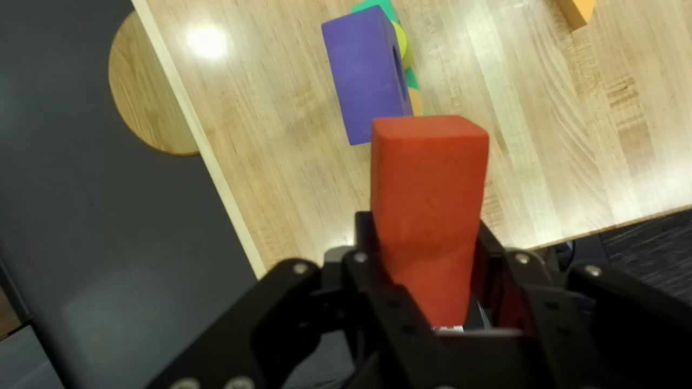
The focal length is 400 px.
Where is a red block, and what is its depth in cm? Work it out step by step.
Position in the image: (430, 178)
Edge pixels: (373, 221), (479, 222)
Apparent size = sqrt((479 - 373)^2 + (222 - 221)^2) = 106 px
Physical size: about 3.7 cm
Distance from the camera = focal length * physical size / apparent size = 400 * 3.7 / 106 = 14.0 cm
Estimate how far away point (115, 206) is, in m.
1.858
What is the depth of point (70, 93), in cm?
177.7
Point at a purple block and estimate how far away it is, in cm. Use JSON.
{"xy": [362, 71], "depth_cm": 23.7}
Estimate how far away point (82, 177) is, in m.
1.866
